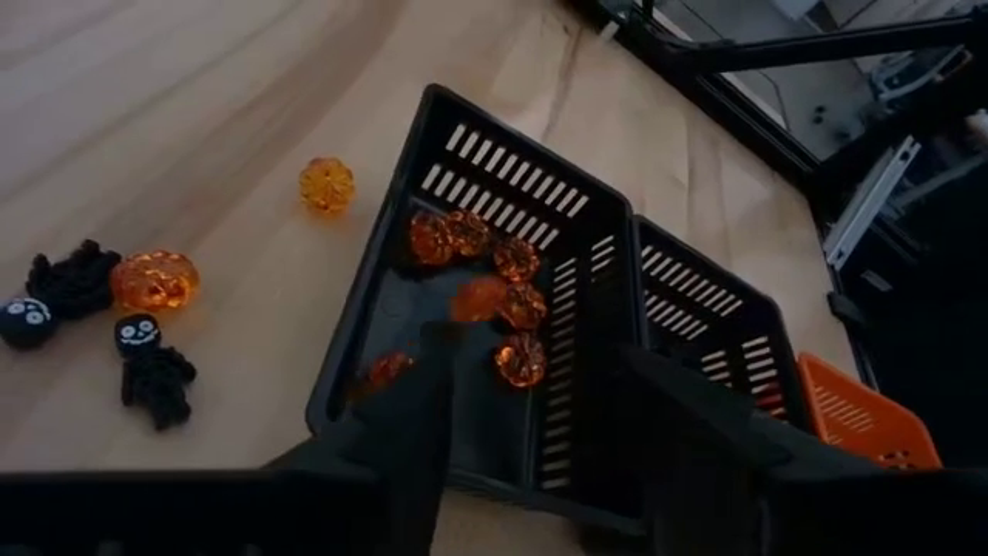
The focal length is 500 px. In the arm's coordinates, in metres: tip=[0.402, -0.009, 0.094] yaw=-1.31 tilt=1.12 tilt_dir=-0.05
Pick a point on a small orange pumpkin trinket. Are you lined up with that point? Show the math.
Small orange pumpkin trinket: at (156, 277)
Where the gripper would land if lowered straight down: (382, 486)
Offset right in the picture ~ -0.088 m
Offset up in the picture ~ 0.048 m
Picture right, in the arm's axes = (cos(yaw), sin(yaw)) = (cos(-1.31), sin(-1.31)) = (0.258, -0.966)
Picture up, in the arm's axes = (-sin(yaw), cos(yaw)) = (0.966, 0.258)
Move = offset right * picture right + offset up * picture up = -0.088 * (0.258, -0.966) + 0.048 * (0.966, 0.258) = (0.024, 0.097) m
Target = tip + move = (0.402, -0.009) + (0.024, 0.097) = (0.426, 0.088) m
Distance to move = sqrt(0.024**2 + 0.097**2) = 0.100 m
Lined up (within 0.02 m)? 0.100 >= 0.02, so no
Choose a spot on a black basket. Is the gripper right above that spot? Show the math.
Black basket: at (533, 454)
Where the gripper would land if lowered straight down: (382, 486)
Offset right in the picture ~ 0.062 m
Offset up in the picture ~ 0.022 m
Picture right, in the arm's axes = (cos(yaw), sin(yaw)) = (cos(-1.31), sin(-1.31)) = (0.258, -0.966)
Picture up, in the arm's axes = (-sin(yaw), cos(yaw)) = (0.966, 0.258)
Move = offset right * picture right + offset up * picture up = 0.062 * (0.258, -0.966) + 0.022 * (0.966, 0.258) = (0.037, -0.054) m
Target = tip + move = (0.402, -0.009) + (0.037, -0.054) = (0.439, -0.063) m
Distance to move = sqrt(0.037**2 + (-0.054)**2) = 0.065 m
Lined up (within 0.02 m)? 0.065 >= 0.02, so no
